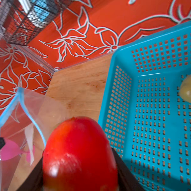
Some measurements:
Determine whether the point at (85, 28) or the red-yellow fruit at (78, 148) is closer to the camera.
That's the red-yellow fruit at (78, 148).
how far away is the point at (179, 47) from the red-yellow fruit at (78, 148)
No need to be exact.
The distance is about 32 centimeters.
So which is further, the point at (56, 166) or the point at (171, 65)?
That would be the point at (171, 65).
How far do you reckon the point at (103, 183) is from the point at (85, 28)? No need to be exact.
Straight line: 50 centimeters.
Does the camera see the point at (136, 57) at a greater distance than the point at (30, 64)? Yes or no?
no
